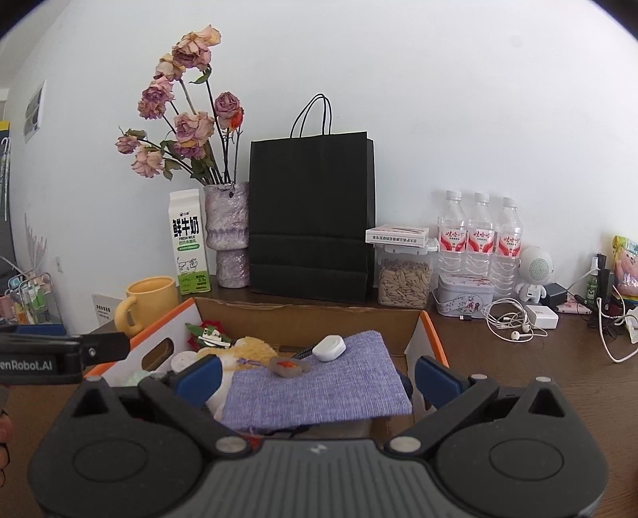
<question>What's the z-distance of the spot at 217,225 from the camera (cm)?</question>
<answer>61.3 centimetres</answer>
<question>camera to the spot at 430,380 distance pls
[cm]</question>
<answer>11.1 centimetres</answer>
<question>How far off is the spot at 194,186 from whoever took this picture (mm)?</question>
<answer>738 millimetres</answer>
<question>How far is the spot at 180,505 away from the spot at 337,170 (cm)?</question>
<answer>54.7 centimetres</answer>
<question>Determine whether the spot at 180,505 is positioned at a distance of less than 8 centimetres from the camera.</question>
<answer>yes</answer>
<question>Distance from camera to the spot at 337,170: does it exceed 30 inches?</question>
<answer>no</answer>
